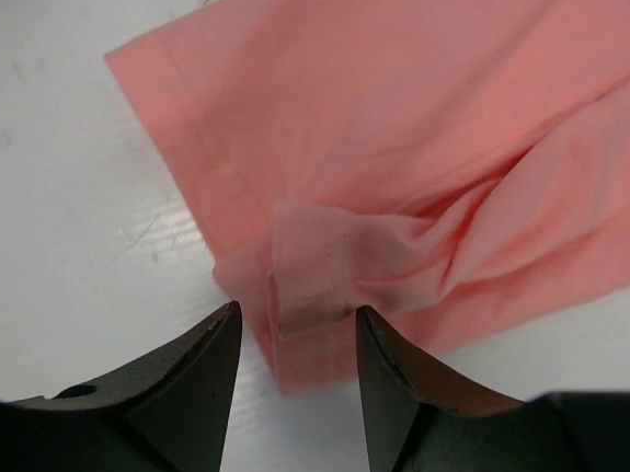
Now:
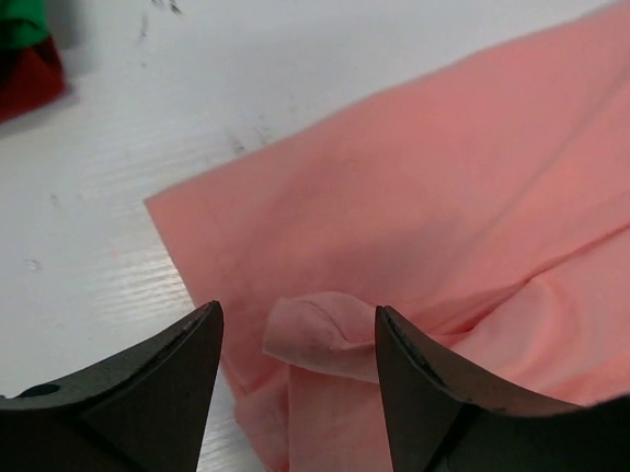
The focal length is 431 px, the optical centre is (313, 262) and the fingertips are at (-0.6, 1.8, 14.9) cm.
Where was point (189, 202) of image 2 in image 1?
[151, 54]
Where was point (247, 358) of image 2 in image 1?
[226, 219]
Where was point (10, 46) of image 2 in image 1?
out of view
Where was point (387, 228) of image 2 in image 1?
[371, 78]
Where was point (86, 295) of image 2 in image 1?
[60, 165]
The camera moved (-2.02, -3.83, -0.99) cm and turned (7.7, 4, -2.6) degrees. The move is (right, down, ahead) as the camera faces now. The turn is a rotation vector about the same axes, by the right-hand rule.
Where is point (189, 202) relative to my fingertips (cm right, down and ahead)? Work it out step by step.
In image 1: (151, 54)
Lens distortion: small
Corrected for the turn = (151, 54) rotated by (-7.7, -4, 2.6) degrees = (134, 109)
Parallax in y = 109 - 202 = -93 px
Pixels from centre = 109 - 262 = -153 px
Depth = (focal length · move down - pixels from centre · move ahead) / parallax = (431 · (-3.83) - (-153) · (-0.99)) / (-93) = (-1650.73 - 151.47) / (-93) = -1802.2 / (-93) = 19.4 cm
Right of the camera = (x - centre x) · depth / focal length = (189 - 313) · 19.4 / 431 = -5.6 cm
Down from the camera = (y - centre y) · depth / focal length = (202 - 262) · 19.4 / 431 = -2.7 cm
From the fingertips = (right, down, depth) - fingertips = (-5.6, -2.7, 19.4) - (-0.6, 1.8, 14.9) = (-5.0, -4.5, 4.5) cm
Between the fingers? no
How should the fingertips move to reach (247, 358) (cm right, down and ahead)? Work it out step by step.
In image 1: (226, 219)
Lens distortion: small
Corrected for the turn = (226, 219) rotated by (-7.7, -4, 2.6) degrees = (195, 272)
Parallax in y = 272 - 358 = -86 px
Pixels from centre = 272 - 262 = 10 px
Depth = (focal length · move down - pixels from centre · move ahead) / parallax = (431 · (-3.83) - 10 · (-0.99)) / (-86) = (-1650.73 - (-9.9)) / (-86) = -1640.83 / (-86) = 19.1 cm
Right of the camera = (x - centre x) · depth / focal length = (247 - 313) · 19.1 / 431 = -2.9 cm
Down from the camera = (y - centre y) · depth / focal length = (358 - 262) · 19.1 / 431 = 4.3 cm
From the fingertips = (right, down, depth) - fingertips = (-2.9, 4.3, 19.1) - (-0.6, 1.8, 14.9) = (-2.3, 2.5, 4.2) cm
Between the fingers? no
